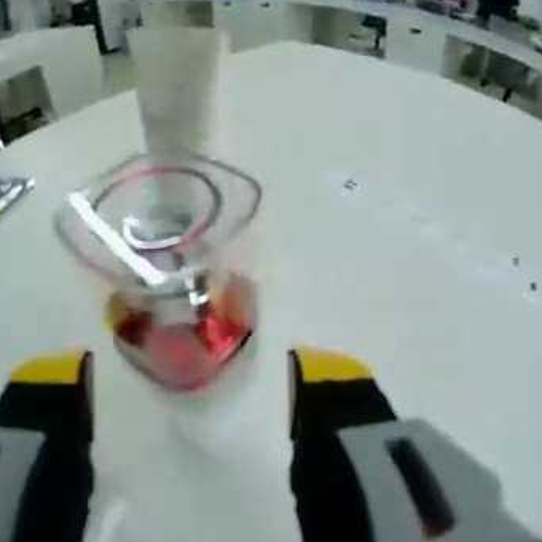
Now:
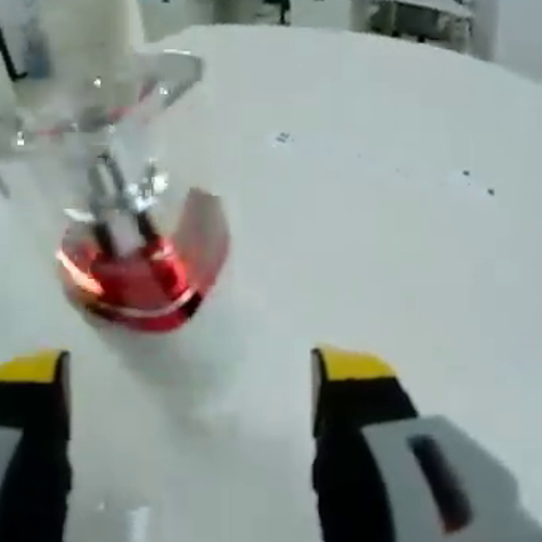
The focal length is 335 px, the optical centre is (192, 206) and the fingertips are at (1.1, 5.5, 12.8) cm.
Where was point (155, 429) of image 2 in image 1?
[158, 444]
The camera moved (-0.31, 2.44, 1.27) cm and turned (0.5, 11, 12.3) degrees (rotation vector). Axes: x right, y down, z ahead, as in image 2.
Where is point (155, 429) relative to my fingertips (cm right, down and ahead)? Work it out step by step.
Match in image 1: (158, 444)
Lens distortion: too large to triangulate
Depth ≈ 14.7 cm
Right of the camera ≈ -2.0 cm
Down from the camera ≈ 11.8 cm
Offset = (right, down, depth) - fingertips = (-2.0, 11.8, 14.7) - (1.1, 5.5, 12.8) = (-3.1, 6.3, 1.9) cm
If I closed now, would that point be between the fingertips? no
